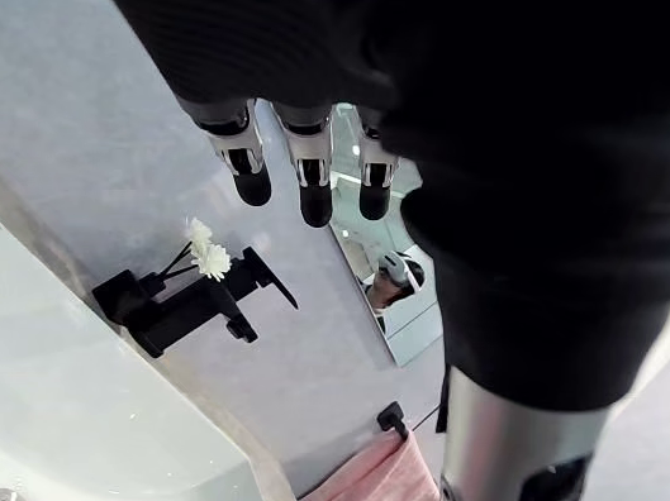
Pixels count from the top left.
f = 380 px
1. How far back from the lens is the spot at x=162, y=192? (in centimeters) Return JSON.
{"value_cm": 50.6}
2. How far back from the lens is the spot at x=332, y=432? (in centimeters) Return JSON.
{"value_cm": 80.2}
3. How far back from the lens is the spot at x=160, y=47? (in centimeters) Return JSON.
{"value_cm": 7.8}
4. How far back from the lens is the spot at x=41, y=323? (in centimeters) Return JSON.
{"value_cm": 36.6}
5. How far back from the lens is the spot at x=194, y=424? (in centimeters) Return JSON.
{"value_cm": 48.7}
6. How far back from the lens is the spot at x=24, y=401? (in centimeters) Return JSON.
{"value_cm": 36.7}
